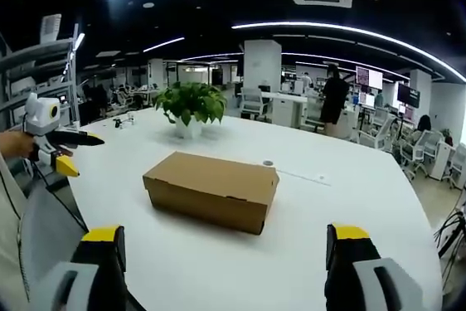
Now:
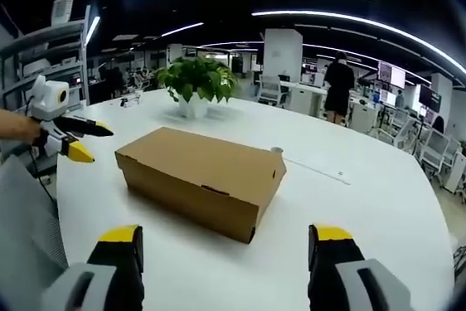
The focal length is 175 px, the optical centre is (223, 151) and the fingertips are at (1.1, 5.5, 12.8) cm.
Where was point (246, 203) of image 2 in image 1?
[258, 204]
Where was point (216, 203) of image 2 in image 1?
[233, 208]
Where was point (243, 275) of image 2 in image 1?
[257, 260]
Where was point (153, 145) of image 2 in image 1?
[174, 168]
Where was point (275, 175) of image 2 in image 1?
[273, 184]
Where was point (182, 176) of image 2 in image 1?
[208, 190]
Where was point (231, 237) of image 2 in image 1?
[245, 231]
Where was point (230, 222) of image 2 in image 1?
[244, 220]
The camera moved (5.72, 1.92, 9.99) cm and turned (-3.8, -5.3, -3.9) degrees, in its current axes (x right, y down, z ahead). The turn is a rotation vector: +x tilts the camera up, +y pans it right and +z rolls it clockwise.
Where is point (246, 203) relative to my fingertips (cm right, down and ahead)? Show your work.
In image 1: (258, 204)
Lens distortion: too large to triangulate
Estimated depth ≈ 20.4 cm
Right of the camera ≈ 2.8 cm
Down from the camera ≈ 6.3 cm
From the fingertips = (right, down, depth) − fingertips = (2.8, 6.3, 20.4) − (1.1, 5.5, 12.8) = (1.7, 0.8, 7.6) cm
If I closed now, would that point be between the fingertips? no
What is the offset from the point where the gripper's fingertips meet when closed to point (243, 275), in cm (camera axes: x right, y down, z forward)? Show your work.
In image 1: (257, 260)
Lens distortion: too large to triangulate
Estimated depth ≈ 19.3 cm
Right of the camera ≈ 2.7 cm
Down from the camera ≈ 17.0 cm
From the fingertips = (right, down, depth) − fingertips = (2.7, 17.0, 19.3) − (1.1, 5.5, 12.8) = (1.6, 11.5, 6.5) cm
If I closed now, would that point be between the fingertips? no
